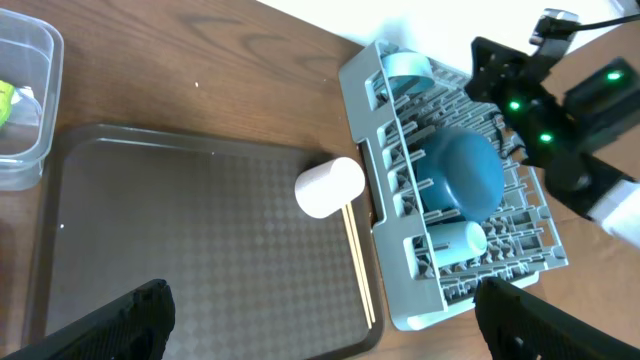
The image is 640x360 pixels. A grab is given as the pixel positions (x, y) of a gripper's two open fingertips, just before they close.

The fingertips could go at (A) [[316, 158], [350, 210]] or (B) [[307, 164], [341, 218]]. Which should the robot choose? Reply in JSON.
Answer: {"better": "A", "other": "slips"}

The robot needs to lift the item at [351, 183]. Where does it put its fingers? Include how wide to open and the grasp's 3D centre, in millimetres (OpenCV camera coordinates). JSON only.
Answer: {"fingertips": [[319, 158], [347, 211]], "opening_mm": 84, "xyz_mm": [15, 6, 456]}

